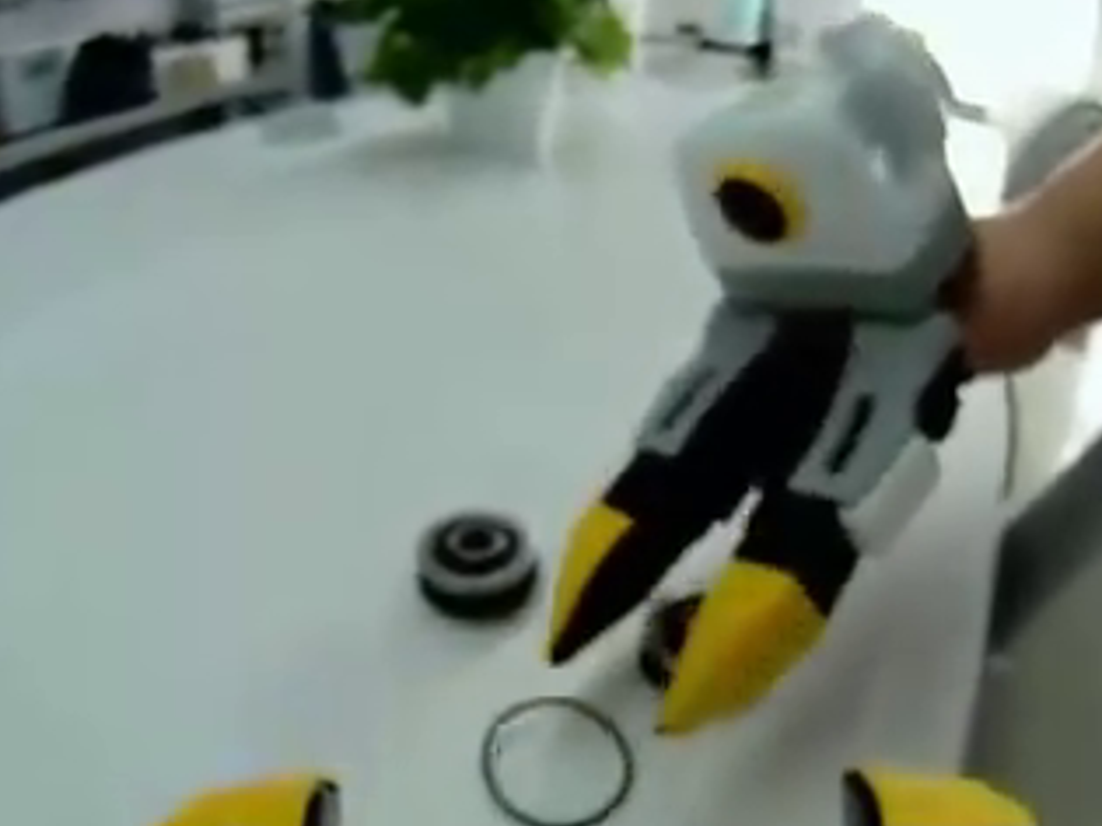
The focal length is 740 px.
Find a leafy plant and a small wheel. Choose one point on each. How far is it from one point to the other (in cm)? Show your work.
Leafy plant: pixel (470, 5), depth ≈ 73.0 cm
Small wheel: pixel (470, 565), depth ≈ 25.2 cm
Gap in the image plane ≈ 53.5 cm
Depth gap = 73.0 − 25.2 = 47.8 cm
Straight-line distance = √(gap in the image plane² + depth gap²) = √(53.5² + 47.8²) = 71.7 cm
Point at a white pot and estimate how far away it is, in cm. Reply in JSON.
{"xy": [509, 120], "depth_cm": 84.0}
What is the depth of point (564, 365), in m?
0.413
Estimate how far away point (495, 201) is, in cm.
68.8
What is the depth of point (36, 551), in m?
0.266
